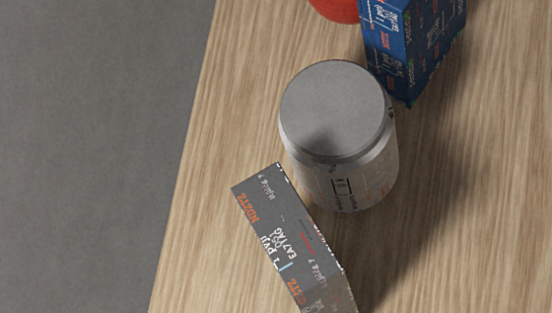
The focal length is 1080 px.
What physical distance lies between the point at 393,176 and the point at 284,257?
19.1cm

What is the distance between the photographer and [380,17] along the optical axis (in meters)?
0.753

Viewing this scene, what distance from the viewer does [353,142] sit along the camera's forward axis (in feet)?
2.455

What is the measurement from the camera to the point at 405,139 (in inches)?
34.18

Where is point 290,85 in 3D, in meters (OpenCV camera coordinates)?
(0.010, -0.051, 0.771)

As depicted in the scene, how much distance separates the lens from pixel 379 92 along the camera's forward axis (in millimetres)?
759

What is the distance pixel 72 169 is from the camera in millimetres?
1281

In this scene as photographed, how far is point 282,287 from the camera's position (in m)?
0.839

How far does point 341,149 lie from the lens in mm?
748

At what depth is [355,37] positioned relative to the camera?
2.981 feet

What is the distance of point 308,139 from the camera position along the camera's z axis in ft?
2.474

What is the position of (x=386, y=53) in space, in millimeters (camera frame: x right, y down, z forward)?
(83, -77, 804)

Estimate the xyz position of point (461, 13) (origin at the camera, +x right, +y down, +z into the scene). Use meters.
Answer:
(0.150, -0.115, 0.866)
